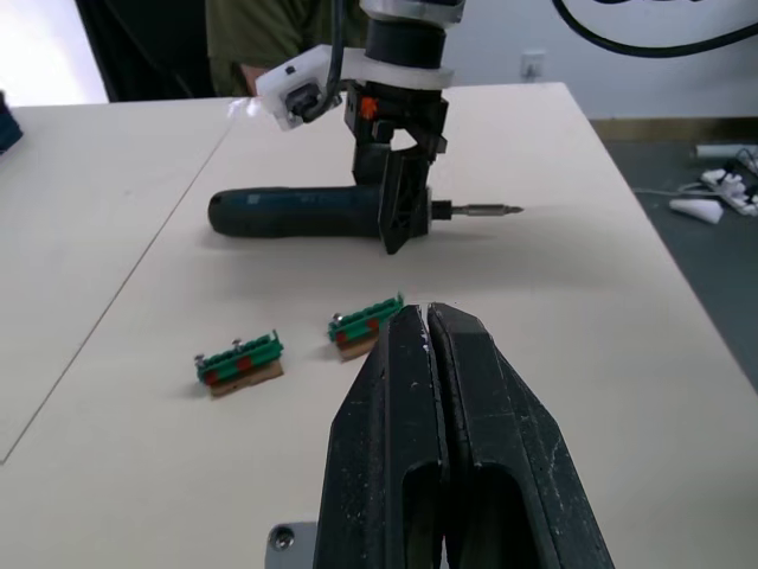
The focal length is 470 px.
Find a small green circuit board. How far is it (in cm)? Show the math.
Pixel: (227, 366)
Opposite edges: (197, 375), (282, 346)
Apparent size = √((282 − 197)² + (375 − 346)²) = 90 px
Actual size ≈ 4.9 cm
Distance from the camera = focal length × actual size / apparent size = 470 × 4.9 / 90 = 25.6 cm
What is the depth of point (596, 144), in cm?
47.3
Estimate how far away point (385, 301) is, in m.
0.285
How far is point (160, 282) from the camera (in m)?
0.342
